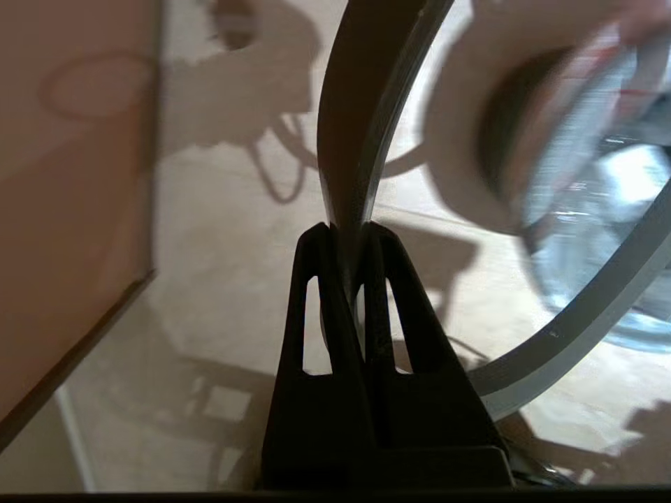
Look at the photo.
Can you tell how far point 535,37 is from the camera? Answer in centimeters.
56.6 cm from the camera.
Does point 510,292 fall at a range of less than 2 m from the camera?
Yes.
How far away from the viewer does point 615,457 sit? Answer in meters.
Looks like 0.796 m.
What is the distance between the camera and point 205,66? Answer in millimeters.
I'd say 570 mm.
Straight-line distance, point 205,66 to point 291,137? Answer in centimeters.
Approximately 13.8 cm.
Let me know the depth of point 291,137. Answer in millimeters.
Around 602 mm.
